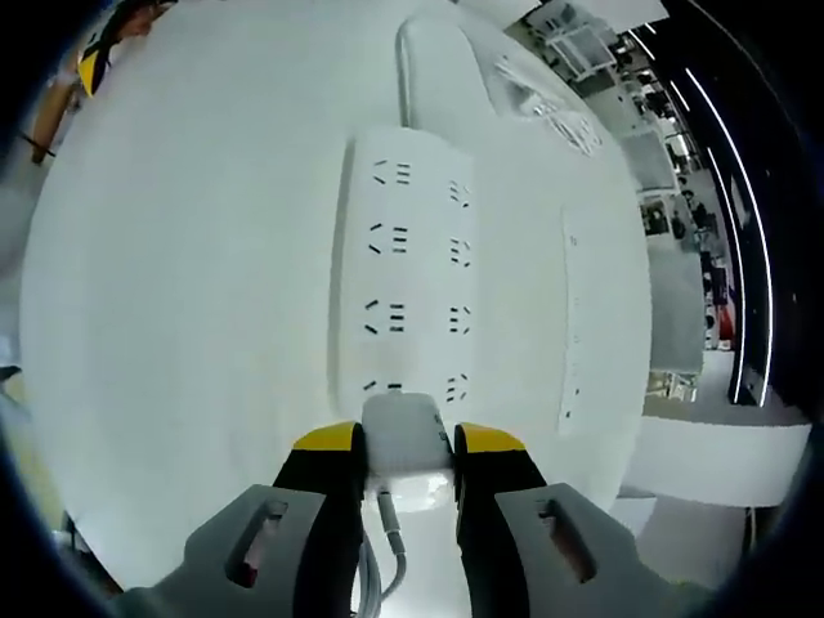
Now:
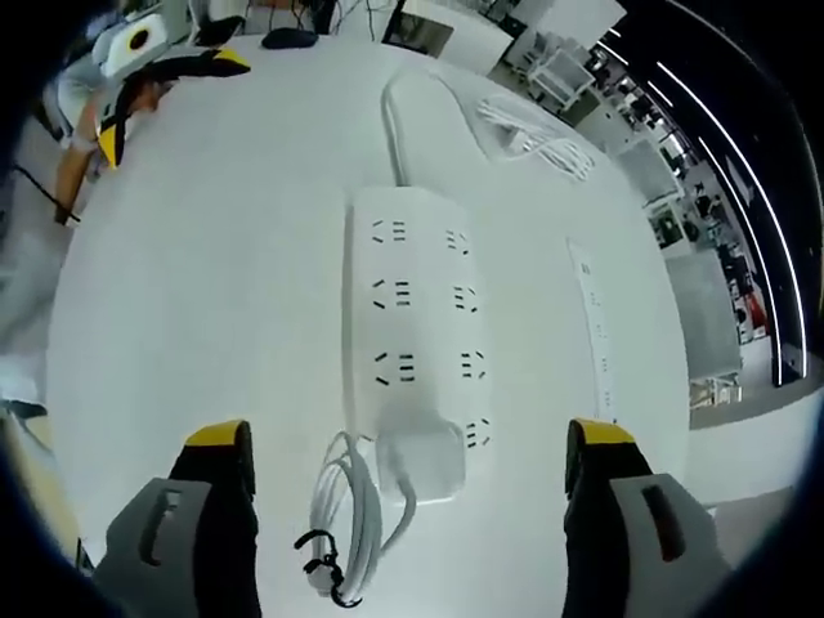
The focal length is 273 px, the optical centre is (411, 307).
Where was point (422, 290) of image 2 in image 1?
[420, 238]
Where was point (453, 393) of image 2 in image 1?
[439, 346]
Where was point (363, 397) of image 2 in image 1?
[350, 344]
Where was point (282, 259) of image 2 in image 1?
[273, 191]
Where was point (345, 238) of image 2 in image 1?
[343, 174]
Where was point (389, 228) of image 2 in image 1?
[393, 169]
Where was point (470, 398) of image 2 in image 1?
[454, 352]
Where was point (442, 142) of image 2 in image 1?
[454, 89]
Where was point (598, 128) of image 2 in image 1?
[607, 106]
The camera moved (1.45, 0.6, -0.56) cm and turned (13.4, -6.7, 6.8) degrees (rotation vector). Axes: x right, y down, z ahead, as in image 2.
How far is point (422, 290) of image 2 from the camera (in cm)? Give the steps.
Match in image 1: (420, 238)
Lens distortion: small
Without the rotation = (420, 238) rotated by (-13.4, 6.7, -6.8) degrees = (447, 300)
Disparity in x = 447 − 422 = 25 px
Pixels from centre = 447 − 411 = 36 px
Depth = (focal length × move right − pixels from centre × move ahead) / disparity = (273 × 1.45 − 36 × (-0.56)) / 25 = (395.85 − (-20.16)) / 25 = 416.01 / 25 = 16.6 cm
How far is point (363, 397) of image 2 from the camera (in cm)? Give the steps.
Match in image 1: (350, 344)
Lens distortion: small
Without the rotation = (350, 344) rotated by (-13.4, 6.7, -6.8) degrees = (389, 417)
Disparity in x = 389 − 363 = 26 px
Pixels from centre = 389 − 411 = -22 px
Depth = (focal length × move right − pixels from centre × move ahead) / disparity = (273 × 1.45 − (-22) × (-0.56)) / 26 = (395.85 − 12.32) / 26 = 383.53 / 26 = 14.8 cm
